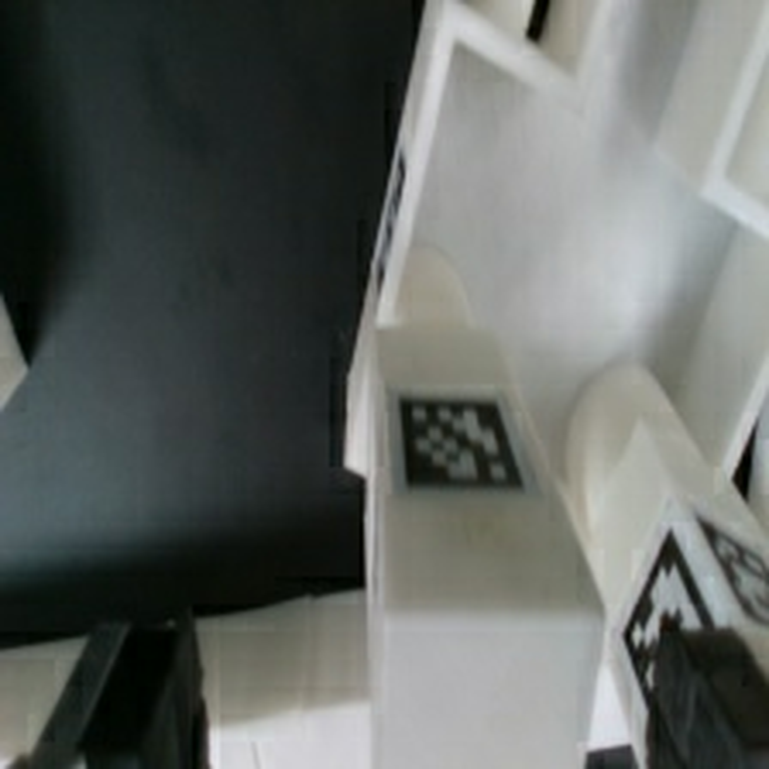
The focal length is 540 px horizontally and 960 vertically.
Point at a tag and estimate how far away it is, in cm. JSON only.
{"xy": [454, 441], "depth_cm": 9.7}
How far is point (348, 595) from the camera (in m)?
0.190
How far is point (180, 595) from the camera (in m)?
0.188
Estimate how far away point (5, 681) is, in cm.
18.2
